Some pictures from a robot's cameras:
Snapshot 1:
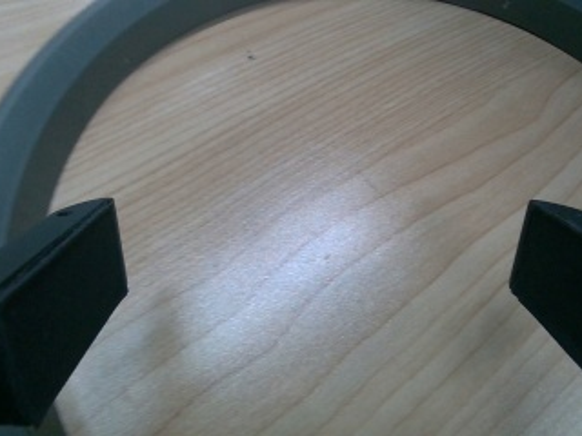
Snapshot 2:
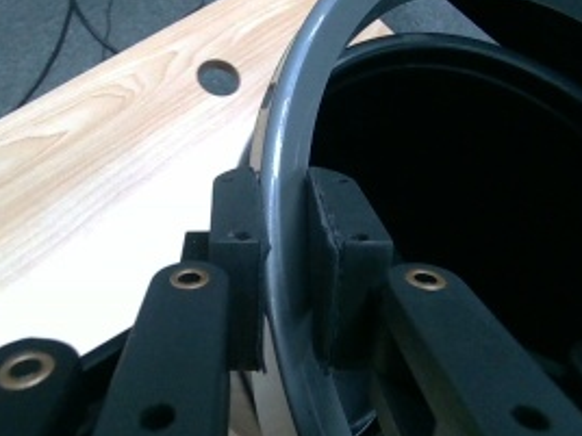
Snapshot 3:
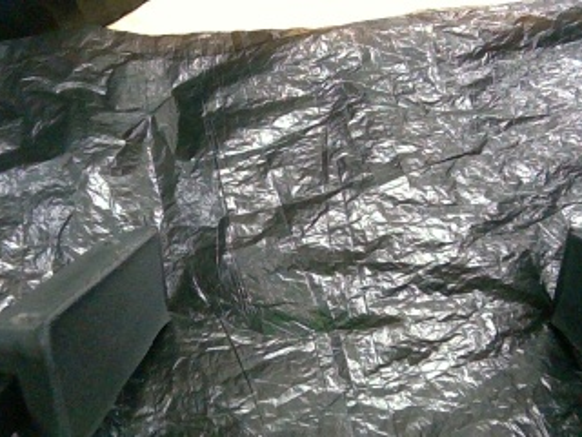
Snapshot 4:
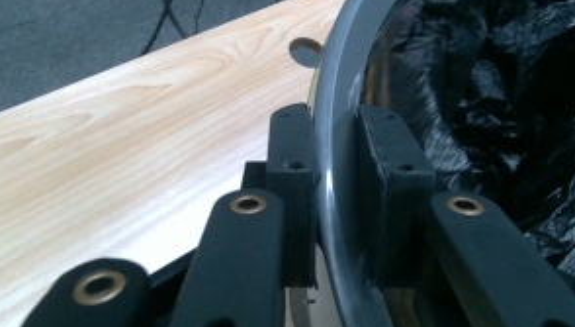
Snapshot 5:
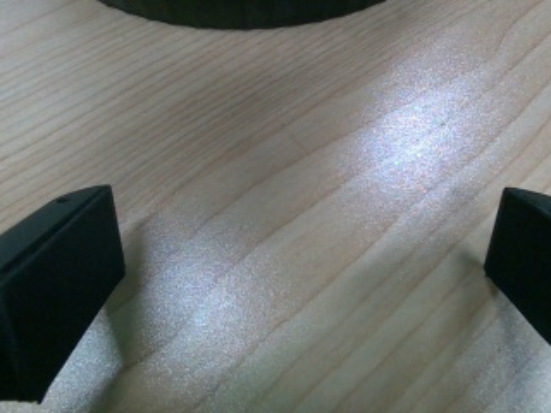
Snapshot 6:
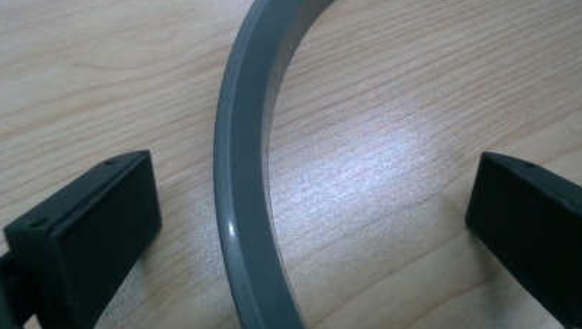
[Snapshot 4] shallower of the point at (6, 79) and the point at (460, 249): The point at (460, 249)
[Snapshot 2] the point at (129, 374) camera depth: 5.6 cm
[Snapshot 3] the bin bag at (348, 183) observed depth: 11.2 cm
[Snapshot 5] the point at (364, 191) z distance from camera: 10.5 cm
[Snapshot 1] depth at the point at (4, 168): 11.1 cm
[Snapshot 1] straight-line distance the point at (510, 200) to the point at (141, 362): 12.9 cm
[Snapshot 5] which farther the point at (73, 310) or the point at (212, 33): The point at (212, 33)
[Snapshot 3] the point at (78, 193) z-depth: 11.7 cm
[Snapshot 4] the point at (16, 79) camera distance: 110.4 cm
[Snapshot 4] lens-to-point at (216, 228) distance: 6.8 cm
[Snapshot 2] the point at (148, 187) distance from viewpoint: 45.0 cm
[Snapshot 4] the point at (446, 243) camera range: 6.5 cm
